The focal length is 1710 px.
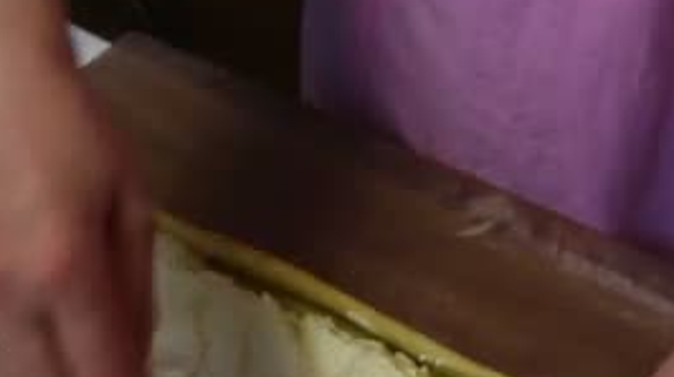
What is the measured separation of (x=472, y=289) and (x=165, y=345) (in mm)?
139

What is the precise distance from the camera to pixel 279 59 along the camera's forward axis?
183 cm

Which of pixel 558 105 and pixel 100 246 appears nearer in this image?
pixel 100 246

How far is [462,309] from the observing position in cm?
75

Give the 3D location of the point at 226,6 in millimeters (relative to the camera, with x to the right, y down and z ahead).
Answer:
(-122, -202, 1901)

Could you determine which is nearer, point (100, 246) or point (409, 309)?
point (100, 246)

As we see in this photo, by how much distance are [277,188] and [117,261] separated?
239 millimetres

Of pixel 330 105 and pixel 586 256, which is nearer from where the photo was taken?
pixel 586 256

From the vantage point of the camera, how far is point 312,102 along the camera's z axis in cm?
92

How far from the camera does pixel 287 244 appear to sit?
0.78m

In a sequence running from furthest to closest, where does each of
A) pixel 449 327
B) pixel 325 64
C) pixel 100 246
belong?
1. pixel 325 64
2. pixel 449 327
3. pixel 100 246

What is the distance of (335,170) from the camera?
81 centimetres

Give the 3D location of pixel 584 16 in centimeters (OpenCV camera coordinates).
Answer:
(11, -7, 75)

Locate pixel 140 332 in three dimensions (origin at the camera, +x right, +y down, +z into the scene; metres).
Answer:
(-0.07, 0.05, 0.58)

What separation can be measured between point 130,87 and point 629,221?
0.25m

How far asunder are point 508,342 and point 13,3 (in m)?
0.26

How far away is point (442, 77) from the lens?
32.2 inches

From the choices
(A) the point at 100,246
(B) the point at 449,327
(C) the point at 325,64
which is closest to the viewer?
(A) the point at 100,246

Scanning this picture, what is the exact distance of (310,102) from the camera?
3.03 feet

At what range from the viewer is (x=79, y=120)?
58 cm

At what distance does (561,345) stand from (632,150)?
107mm

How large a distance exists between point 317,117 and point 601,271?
162 millimetres

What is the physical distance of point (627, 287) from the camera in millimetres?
754
